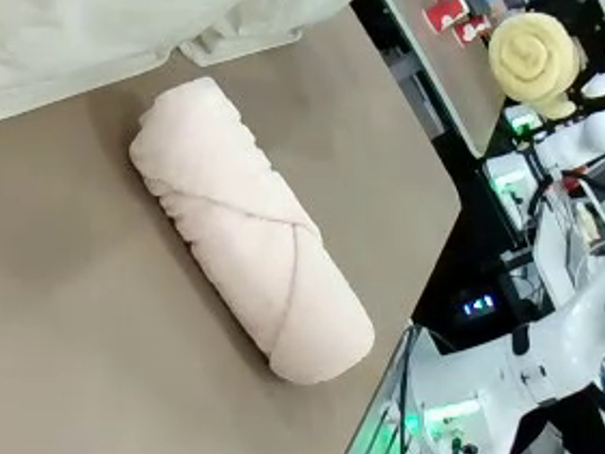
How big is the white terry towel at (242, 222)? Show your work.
Physical size ≈ 21.2 cm
Opposite edges: (157, 97), (343, 371)
Size in pixels = √((343 - 157)² + (371 - 97)²) = 331 px
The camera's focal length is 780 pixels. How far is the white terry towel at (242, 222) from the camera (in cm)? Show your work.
Depth = focal length · physical size / size in pixels = 780 · 21.2 / 331 = 50.0 cm
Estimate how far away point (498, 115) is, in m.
2.38
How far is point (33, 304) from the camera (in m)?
0.39
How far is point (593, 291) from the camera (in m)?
0.97
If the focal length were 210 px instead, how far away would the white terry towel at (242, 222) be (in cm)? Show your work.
Depth = focal length · physical size / size in pixels = 210 · 21.2 / 331 = 13.5 cm
